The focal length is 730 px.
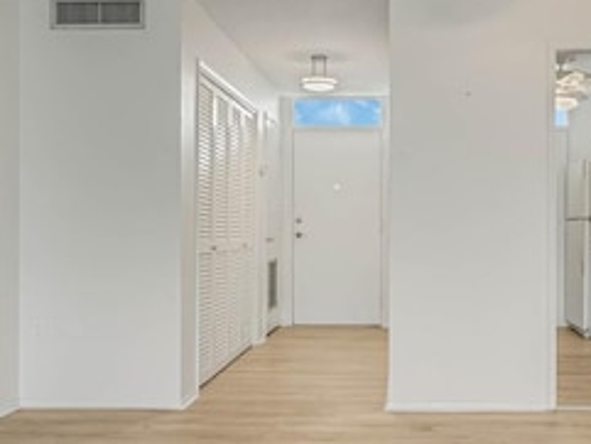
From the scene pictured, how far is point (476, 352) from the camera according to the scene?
4.14 m

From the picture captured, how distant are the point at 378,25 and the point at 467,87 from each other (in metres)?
1.22

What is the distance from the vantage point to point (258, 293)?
22.6 ft

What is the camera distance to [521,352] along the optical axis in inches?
161

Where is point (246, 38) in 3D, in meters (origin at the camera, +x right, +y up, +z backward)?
(-0.34, 1.39, -5.64)

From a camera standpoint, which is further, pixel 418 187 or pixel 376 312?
pixel 376 312

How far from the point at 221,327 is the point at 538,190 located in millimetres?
2661

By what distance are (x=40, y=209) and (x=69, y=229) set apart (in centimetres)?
21

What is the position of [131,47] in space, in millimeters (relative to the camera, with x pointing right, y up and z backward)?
(-944, 1032, -4505)

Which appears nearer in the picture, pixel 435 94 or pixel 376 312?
pixel 435 94

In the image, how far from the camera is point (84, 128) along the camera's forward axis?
4537mm

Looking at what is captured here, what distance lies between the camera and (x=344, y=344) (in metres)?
6.75

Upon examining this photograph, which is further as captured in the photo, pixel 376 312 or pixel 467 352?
pixel 376 312

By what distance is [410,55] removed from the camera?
4215 millimetres

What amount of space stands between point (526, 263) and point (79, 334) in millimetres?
2677

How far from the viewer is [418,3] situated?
166 inches

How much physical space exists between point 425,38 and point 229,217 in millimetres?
2271

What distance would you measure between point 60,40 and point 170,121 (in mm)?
827

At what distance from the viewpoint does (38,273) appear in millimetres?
4577

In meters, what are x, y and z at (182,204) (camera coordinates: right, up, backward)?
(-0.65, 0.10, -4.49)

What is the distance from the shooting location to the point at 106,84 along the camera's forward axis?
452cm
